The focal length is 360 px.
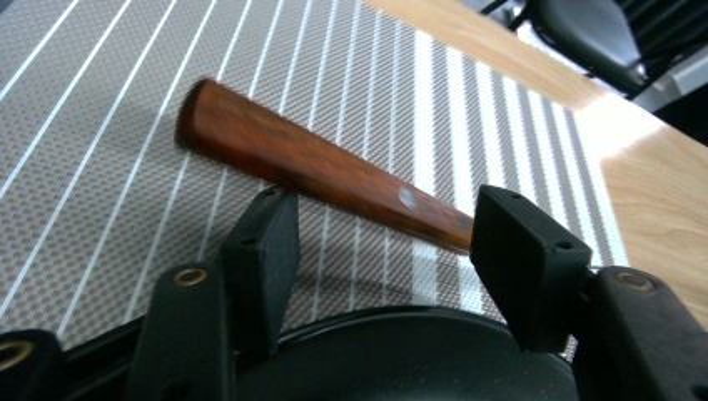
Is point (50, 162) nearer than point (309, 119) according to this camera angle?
Yes

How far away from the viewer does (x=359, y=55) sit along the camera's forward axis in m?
0.182

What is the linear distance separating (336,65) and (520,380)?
0.145 m

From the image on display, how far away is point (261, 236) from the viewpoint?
0.241 ft

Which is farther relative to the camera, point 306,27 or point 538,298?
point 306,27

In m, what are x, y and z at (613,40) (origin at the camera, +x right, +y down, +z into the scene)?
(0.645, -0.397, 0.892)

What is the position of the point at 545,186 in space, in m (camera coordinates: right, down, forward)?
(0.109, -0.008, 0.206)

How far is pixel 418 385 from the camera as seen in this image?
0.352 ft

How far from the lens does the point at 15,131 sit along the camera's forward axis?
104 millimetres

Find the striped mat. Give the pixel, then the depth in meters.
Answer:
[101, 117], 0.116 meters

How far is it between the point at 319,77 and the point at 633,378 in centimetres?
14.9

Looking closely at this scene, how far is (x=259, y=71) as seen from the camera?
0.495ft

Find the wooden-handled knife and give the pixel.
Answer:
(326,171)

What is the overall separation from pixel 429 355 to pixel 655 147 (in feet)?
1.027

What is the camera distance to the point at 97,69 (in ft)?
0.401

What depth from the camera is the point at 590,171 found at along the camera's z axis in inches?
9.28

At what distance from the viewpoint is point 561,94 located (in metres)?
0.265

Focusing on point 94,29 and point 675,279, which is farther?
point 675,279

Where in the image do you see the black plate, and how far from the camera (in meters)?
(401, 355), 0.104 meters

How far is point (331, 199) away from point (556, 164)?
179mm
